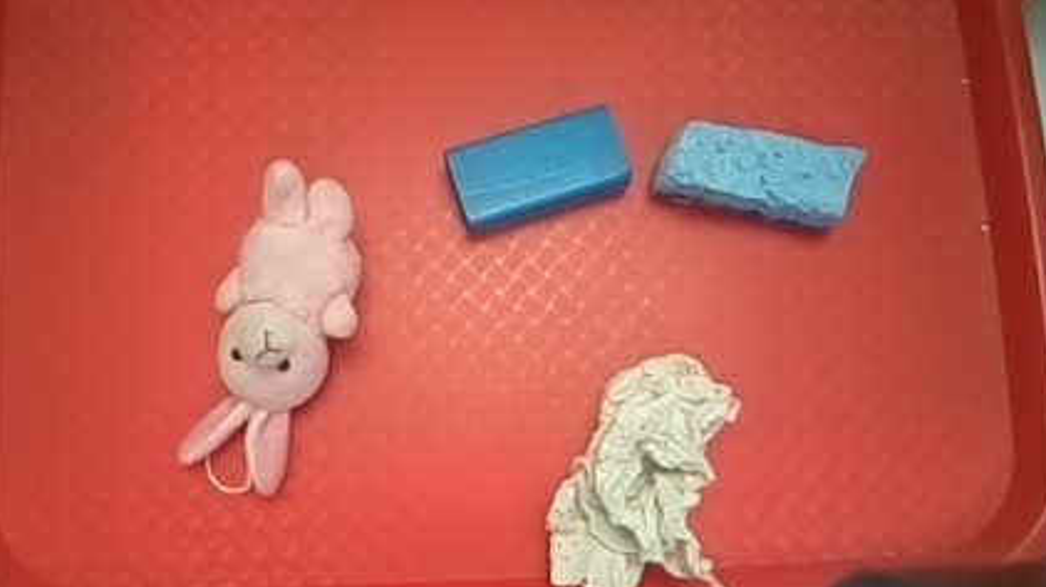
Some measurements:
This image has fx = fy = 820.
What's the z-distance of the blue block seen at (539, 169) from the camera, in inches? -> About 11.5in.
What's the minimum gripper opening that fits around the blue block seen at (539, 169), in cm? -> About 3.2cm.
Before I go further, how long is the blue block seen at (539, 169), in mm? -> About 62mm.
